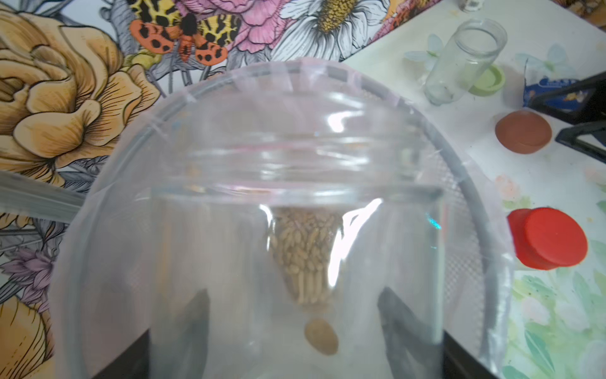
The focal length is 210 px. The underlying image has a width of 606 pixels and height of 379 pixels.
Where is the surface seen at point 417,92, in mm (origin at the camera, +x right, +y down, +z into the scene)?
(281, -199, 493)

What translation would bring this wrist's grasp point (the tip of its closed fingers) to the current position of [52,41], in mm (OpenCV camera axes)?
(-283, -205, 150)

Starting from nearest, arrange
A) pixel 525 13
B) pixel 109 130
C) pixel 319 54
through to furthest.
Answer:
pixel 109 130 < pixel 319 54 < pixel 525 13

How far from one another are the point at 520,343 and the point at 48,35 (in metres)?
0.739

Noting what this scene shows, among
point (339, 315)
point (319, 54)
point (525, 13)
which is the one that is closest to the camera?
point (339, 315)

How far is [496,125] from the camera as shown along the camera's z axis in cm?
44.1

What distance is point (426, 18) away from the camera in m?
0.566

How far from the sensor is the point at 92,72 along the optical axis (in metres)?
0.287

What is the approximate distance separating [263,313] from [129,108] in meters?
0.388

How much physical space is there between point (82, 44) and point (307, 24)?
352mm

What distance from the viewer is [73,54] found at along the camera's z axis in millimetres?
262

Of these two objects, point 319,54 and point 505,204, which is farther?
point 319,54

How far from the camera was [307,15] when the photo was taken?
0.404 m

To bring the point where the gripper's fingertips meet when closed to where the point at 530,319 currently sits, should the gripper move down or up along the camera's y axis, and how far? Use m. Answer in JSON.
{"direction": "down", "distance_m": 0.149}

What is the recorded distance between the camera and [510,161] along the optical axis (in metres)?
0.418

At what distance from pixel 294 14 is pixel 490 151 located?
45.9 cm

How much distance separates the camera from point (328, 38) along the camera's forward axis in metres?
0.473

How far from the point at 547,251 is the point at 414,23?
1.864ft

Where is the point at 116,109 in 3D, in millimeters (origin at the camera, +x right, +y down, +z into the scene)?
(-286, -110, 338)

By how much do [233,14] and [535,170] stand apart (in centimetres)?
60.6

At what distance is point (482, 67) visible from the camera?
370mm

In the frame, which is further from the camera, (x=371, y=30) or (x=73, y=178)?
(x=371, y=30)

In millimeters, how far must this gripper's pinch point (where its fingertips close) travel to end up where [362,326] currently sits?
120

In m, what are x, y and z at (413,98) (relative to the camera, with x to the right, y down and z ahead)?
(0.269, -0.182, 0.488)

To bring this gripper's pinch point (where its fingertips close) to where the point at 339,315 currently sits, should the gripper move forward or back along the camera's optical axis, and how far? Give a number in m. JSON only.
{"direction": "back", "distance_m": 0.018}

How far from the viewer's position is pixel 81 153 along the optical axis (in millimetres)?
357

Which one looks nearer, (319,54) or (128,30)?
(128,30)
